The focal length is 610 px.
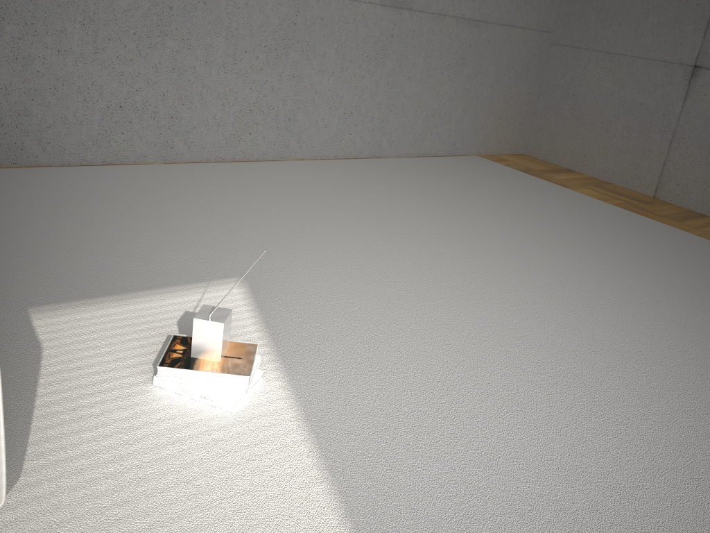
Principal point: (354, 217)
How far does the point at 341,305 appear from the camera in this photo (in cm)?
247

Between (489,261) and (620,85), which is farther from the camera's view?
(620,85)

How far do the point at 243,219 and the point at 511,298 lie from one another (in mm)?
1425

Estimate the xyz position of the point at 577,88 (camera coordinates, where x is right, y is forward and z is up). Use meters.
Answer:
(2.06, 5.67, 1.19)

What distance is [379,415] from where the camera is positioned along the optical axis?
183 centimetres

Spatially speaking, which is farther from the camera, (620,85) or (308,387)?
(620,85)

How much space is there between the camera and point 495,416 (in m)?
1.91

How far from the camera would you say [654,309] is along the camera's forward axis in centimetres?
289

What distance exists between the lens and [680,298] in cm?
307

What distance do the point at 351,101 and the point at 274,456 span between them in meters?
3.49

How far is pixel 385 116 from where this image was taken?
4986 millimetres

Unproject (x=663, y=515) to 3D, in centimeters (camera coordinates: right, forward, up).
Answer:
(81, 160, -78)

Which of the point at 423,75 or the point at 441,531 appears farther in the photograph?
the point at 423,75

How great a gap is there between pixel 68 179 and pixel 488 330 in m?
2.46

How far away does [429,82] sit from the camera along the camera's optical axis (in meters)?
5.14

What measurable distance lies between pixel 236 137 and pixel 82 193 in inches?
49.9

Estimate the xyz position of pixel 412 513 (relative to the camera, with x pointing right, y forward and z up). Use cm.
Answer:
(14, 148, -72)

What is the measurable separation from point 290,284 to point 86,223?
1074 millimetres

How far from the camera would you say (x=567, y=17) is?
5.70 metres

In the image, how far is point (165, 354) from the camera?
1.80 m

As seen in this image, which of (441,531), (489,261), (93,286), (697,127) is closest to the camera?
(441,531)

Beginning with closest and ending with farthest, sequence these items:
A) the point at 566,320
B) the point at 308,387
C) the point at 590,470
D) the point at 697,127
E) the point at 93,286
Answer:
the point at 590,470 → the point at 308,387 → the point at 93,286 → the point at 566,320 → the point at 697,127

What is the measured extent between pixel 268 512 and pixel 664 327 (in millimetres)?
2041
